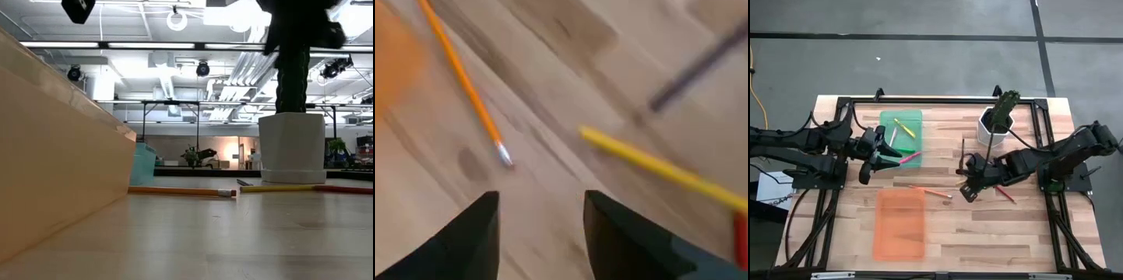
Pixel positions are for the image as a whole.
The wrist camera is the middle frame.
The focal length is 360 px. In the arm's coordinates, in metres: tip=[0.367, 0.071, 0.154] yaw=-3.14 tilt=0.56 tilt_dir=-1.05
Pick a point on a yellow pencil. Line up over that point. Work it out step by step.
Yellow pencil: at (693, 184)
Where the gripper would land: (592, 195)
Gap right in the picture ≈ 0.069 m
Gap up in the picture ≈ 0.009 m
Picture right, in the arm's axes = (cos(yaw), sin(yaw)) = (cos(-3.14), sin(-3.14)) = (-1.000, -0.002)
Picture up, in the arm's axes = (-sin(yaw), cos(yaw)) = (0.002, -1.000)
Move = gap right · picture right + gap up · picture up = 0.069 · (-1.000, -0.002) + 0.009 · (0.002, -1.000) = (-0.069, -0.009) m
Target = tip + move = (0.367, 0.071) + (-0.069, -0.009) = (0.298, 0.062) m
Length of the move = √((-0.069)² + (-0.009)²) = 0.070 m
Lined up before the move (within 0.02 m)? 0.070 ≥ 0.02, so no
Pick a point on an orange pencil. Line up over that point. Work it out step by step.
Orange pencil: at (462, 77)
Where the gripper would land: (592, 195)
Gap right in the picture ≈ -0.103 m
Gap up in the picture ≈ 0.096 m
Picture right, in the arm's axes = (cos(yaw), sin(yaw)) = (cos(-3.14), sin(-3.14)) = (-1.000, -0.002)
Picture up, in the arm's axes = (-sin(yaw), cos(yaw)) = (0.002, -1.000)
Move = gap right · picture right + gap up · picture up = -0.103 · (-1.000, -0.002) + 0.096 · (0.002, -1.000) = (0.103, -0.096) m
Target = tip + move = (0.367, 0.071) + (0.103, -0.096) = (0.470, -0.025) m
Length of the move = √(0.103² + (-0.096)²) = 0.141 m
Lined up before the move (within 0.02 m)? 0.141 ≥ 0.02, so no
